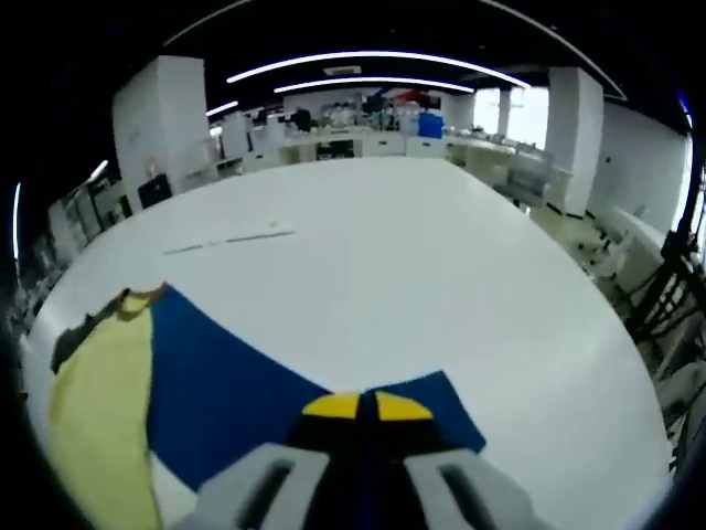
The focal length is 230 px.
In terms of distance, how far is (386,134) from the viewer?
178.9 centimetres

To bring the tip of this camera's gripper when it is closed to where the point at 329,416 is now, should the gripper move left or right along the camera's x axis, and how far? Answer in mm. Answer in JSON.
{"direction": "left", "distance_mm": 25}

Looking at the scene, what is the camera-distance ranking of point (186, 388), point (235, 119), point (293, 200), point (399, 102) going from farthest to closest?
point (399, 102) > point (235, 119) > point (293, 200) > point (186, 388)

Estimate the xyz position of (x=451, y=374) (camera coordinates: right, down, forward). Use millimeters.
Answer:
(64, 66, 150)

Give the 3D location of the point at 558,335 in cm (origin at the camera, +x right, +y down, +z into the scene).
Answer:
(18.5, 4.8, 15.7)

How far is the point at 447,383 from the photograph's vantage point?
0.14 m

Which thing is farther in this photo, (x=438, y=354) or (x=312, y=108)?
(x=312, y=108)

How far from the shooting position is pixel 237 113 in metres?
1.56

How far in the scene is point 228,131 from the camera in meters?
1.67

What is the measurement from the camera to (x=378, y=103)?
414.1 centimetres

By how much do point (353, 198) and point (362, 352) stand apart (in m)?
0.34

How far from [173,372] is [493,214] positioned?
0.51 meters

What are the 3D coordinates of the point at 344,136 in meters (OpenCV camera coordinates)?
(-0.170, -1.397, 1.867)

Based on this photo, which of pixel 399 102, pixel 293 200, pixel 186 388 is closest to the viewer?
pixel 186 388

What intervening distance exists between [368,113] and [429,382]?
227.79 inches

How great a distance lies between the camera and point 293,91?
13.496ft

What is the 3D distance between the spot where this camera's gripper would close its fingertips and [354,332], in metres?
0.06

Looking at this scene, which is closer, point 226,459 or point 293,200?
point 226,459

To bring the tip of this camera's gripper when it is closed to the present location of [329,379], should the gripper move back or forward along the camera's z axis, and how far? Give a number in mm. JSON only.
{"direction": "forward", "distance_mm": 28}

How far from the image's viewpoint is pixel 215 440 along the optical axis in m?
0.11

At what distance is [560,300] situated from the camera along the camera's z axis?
7.46 inches

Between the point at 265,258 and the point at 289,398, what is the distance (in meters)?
0.20

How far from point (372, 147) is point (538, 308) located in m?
2.14

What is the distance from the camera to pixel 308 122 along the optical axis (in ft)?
13.68

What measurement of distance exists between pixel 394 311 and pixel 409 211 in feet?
0.74

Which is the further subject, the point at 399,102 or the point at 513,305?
the point at 399,102

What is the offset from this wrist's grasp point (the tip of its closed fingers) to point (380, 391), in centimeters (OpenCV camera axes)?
(0.1, 1.8, 1.9)
